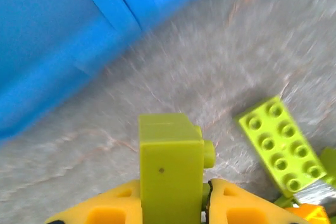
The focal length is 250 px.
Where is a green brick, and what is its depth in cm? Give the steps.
Pixel: (169, 159)
Endpoints: (140, 184), (201, 183)
Size in pixels = sqrt((201 - 140)^2 + (184 - 183)^2) = 61 px
True size ≈ 1.9 cm
Depth = focal length * true size / size in pixels = 250 * 1.9 / 61 = 7.8 cm
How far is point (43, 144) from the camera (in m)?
0.191
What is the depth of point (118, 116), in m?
0.189
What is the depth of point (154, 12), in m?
0.140
